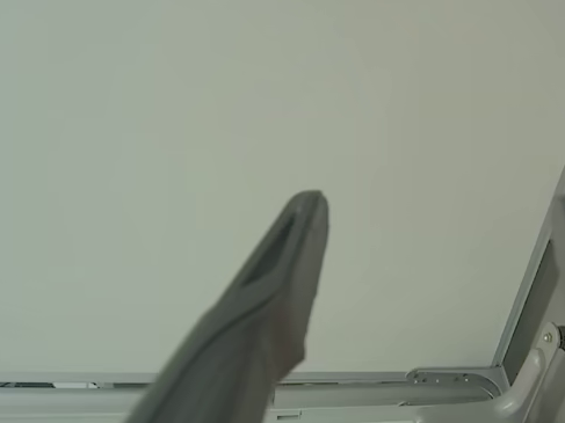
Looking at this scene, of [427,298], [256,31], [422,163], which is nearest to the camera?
[256,31]

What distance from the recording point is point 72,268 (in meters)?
0.890

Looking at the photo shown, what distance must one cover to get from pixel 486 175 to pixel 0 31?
2.038ft

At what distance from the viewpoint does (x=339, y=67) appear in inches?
27.53

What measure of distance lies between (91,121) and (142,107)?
2.50 inches

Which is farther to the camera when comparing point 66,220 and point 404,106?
point 66,220

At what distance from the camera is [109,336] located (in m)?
0.972

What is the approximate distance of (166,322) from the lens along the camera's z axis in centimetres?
95.5

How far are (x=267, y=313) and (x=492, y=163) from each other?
749 millimetres

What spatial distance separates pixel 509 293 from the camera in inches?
36.11

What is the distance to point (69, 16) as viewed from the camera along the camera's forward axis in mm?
680

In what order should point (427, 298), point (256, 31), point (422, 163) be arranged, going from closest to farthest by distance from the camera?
point (256, 31) → point (422, 163) → point (427, 298)

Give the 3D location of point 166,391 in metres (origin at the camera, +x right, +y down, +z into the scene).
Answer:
(-0.014, 0.022, 0.077)

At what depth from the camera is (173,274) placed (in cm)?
89.8

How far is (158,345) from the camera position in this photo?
0.981 meters

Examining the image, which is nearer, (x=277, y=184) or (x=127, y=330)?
(x=277, y=184)

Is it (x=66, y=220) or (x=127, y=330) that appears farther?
(x=127, y=330)

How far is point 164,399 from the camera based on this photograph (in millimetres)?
76

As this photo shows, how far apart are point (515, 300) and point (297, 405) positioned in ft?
1.293

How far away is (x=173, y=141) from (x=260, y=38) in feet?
0.586

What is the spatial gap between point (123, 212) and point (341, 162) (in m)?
0.298

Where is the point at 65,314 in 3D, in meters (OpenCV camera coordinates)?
(-0.310, 0.149, 0.945)

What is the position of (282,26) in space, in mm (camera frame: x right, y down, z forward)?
(-1, -218, 674)
